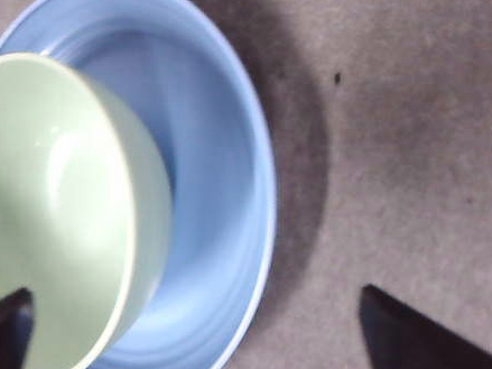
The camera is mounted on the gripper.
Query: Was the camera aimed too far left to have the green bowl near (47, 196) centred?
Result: No.
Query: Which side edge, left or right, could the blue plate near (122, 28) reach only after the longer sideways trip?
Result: Right.
